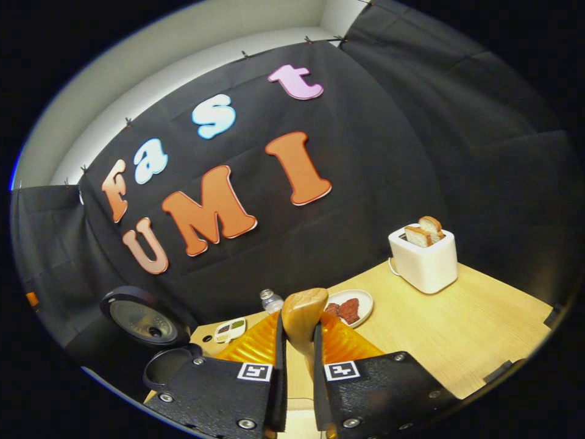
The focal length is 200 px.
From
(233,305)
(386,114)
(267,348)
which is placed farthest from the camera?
(233,305)

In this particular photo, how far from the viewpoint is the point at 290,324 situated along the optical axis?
0.104 meters

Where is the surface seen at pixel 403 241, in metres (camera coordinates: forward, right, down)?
(0.476, 0.305, 0.067)

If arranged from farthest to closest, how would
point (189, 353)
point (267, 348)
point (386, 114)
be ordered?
1. point (386, 114)
2. point (189, 353)
3. point (267, 348)

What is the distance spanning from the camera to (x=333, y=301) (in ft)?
1.933

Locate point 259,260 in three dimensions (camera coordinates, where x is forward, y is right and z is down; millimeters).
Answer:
(745, -131, 180)

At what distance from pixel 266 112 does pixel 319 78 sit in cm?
31.0

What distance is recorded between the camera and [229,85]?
2.081ft

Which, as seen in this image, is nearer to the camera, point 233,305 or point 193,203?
point 193,203

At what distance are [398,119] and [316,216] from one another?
24.19 inches

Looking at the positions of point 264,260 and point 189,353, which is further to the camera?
point 264,260

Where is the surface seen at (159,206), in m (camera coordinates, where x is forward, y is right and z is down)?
(0.703, -0.573, -0.067)

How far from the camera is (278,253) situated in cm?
74.1

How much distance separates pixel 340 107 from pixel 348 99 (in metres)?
0.070

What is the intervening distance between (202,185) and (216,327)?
71.5 centimetres

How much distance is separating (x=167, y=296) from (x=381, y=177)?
1.198 metres

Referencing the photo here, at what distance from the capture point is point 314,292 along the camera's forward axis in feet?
0.390

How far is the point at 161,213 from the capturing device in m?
0.708

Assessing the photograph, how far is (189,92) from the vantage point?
2.084 ft

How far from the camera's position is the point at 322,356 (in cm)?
7.3

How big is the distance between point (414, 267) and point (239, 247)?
0.609 meters

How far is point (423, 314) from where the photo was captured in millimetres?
345

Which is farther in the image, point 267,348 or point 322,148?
point 322,148
